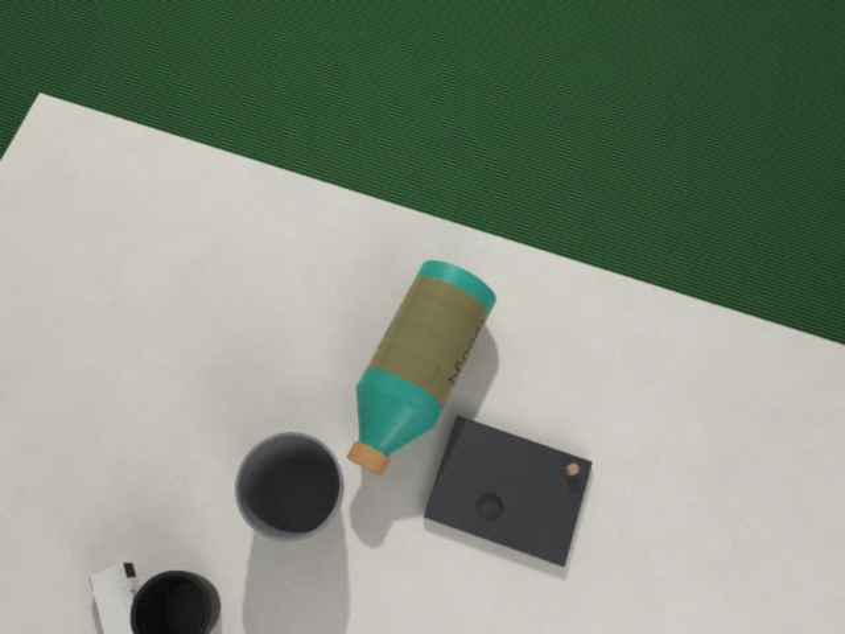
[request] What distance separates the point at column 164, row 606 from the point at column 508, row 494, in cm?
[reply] 26
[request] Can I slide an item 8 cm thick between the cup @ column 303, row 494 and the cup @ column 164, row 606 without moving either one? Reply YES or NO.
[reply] NO
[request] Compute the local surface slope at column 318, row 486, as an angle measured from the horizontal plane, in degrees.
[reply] 0
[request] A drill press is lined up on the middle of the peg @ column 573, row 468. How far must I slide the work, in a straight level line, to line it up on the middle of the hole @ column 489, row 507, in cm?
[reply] 7
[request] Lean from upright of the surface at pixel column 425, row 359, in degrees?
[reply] 77
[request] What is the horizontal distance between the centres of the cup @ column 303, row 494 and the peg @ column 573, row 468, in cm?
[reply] 21
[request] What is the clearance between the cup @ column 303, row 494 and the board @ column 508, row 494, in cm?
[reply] 6
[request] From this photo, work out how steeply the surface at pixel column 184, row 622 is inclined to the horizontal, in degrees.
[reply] 0
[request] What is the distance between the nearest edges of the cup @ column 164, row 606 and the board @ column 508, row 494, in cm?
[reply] 16
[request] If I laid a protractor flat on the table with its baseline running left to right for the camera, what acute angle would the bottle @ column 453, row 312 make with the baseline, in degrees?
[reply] 64
